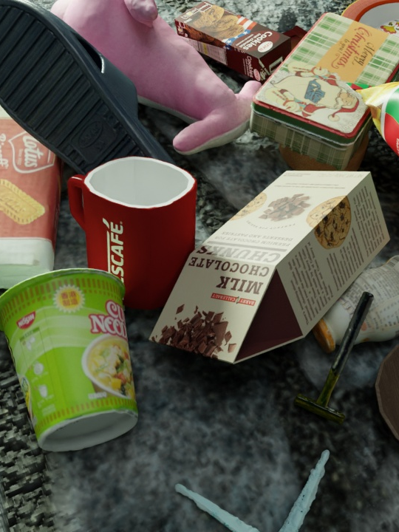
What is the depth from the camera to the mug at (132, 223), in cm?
56.6
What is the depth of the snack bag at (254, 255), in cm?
56.0
